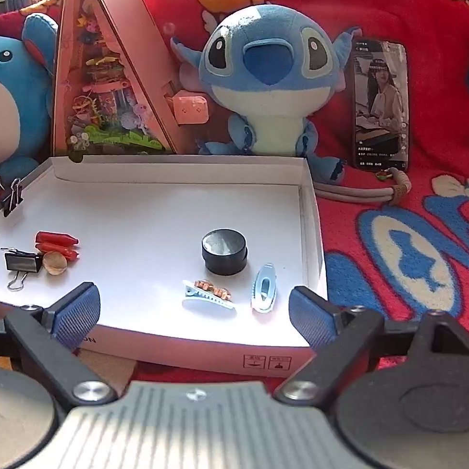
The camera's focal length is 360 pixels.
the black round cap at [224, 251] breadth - 0.034m.
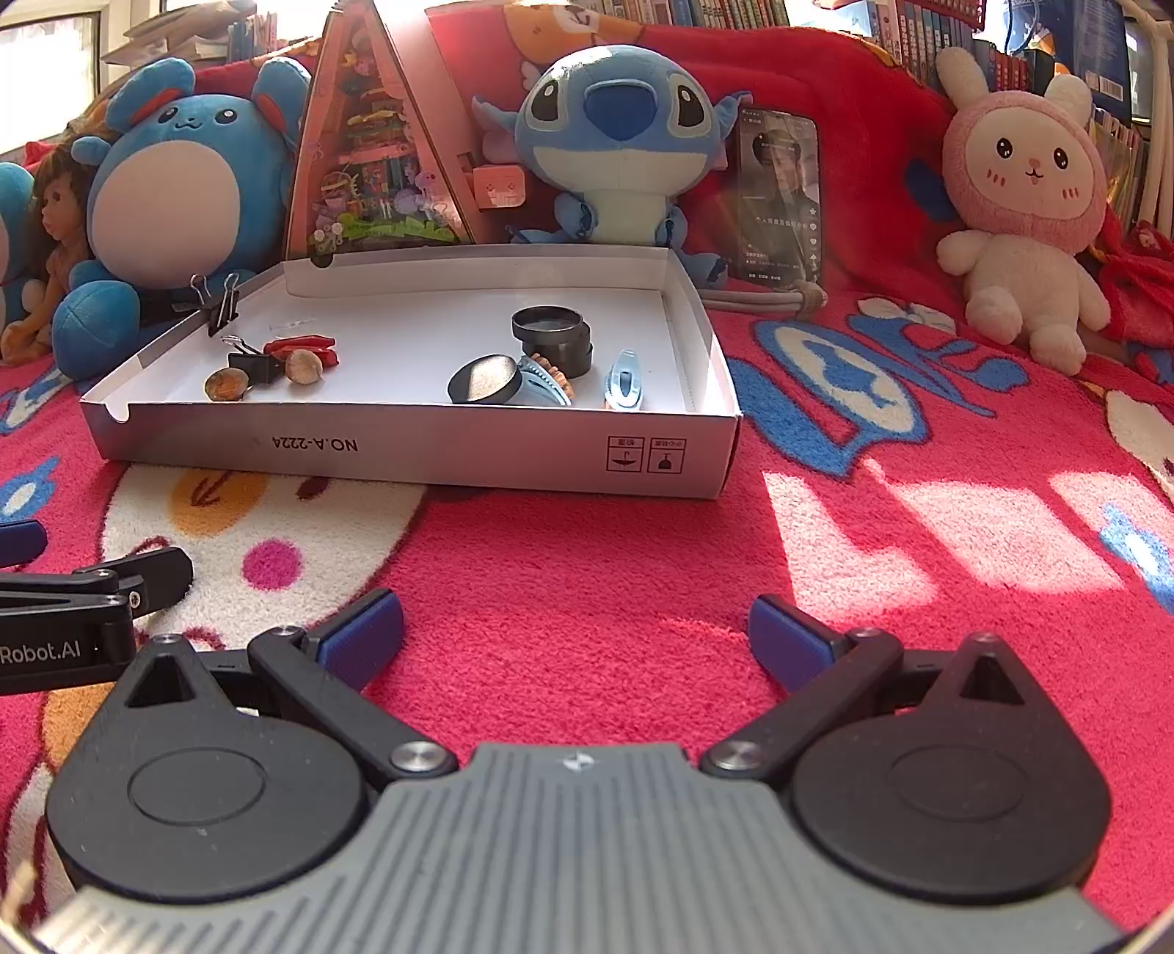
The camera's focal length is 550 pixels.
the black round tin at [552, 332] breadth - 0.043m.
